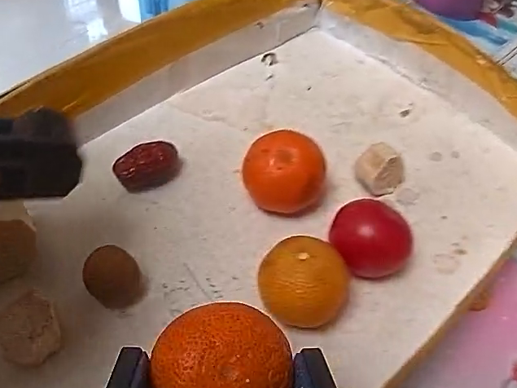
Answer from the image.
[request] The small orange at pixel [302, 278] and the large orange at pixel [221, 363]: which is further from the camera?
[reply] the small orange
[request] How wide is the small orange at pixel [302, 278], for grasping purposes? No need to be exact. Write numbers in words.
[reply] thirty-two millimetres
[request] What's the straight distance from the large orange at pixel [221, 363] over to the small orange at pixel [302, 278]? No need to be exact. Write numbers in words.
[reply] sixty-three millimetres
